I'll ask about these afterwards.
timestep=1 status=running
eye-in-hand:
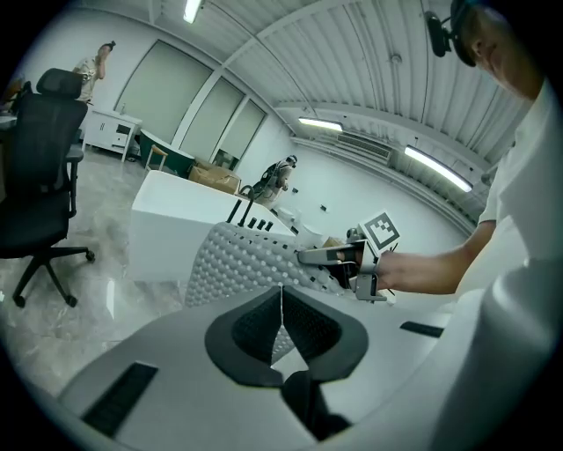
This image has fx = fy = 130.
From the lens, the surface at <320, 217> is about 3.52 m away.
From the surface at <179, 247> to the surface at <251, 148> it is 3.60 m.
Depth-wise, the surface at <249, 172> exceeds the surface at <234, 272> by 3.57 m.
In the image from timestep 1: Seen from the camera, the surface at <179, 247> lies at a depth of 0.71 m.
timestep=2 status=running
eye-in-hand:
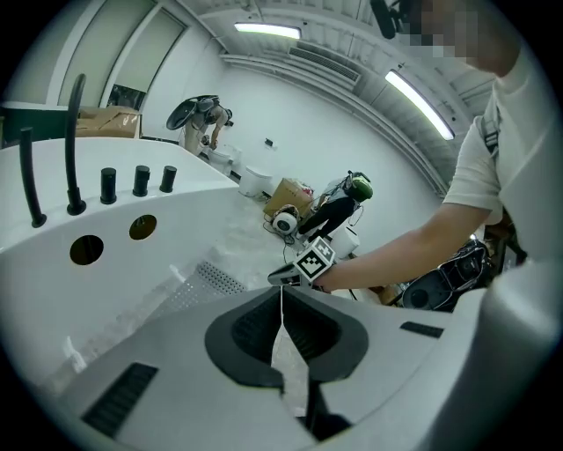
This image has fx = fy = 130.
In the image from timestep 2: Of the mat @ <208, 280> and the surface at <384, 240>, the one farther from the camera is the surface at <384, 240>.
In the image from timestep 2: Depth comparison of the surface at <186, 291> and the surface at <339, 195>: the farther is the surface at <339, 195>.
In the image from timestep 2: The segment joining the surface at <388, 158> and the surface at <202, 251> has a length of 3.44 m.
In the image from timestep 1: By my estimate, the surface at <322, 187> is 3.60 m from the camera.
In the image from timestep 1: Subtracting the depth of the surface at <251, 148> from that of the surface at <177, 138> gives -1.26 m.
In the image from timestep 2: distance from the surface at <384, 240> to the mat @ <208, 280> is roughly 3.48 m
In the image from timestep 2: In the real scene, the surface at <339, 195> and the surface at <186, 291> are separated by 1.45 m, point to point.
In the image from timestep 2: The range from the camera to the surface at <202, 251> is 0.88 m.
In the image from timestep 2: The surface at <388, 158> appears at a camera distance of 2.15 m.
